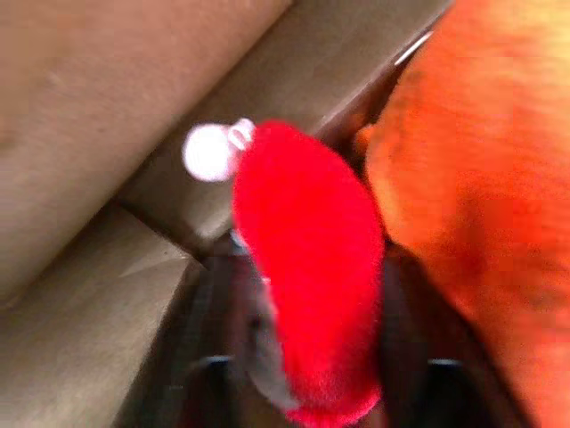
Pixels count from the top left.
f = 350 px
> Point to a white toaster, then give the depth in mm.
Not found
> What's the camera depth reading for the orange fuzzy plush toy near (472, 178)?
74mm
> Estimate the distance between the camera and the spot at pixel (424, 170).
83mm
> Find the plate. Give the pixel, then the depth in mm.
Not in view
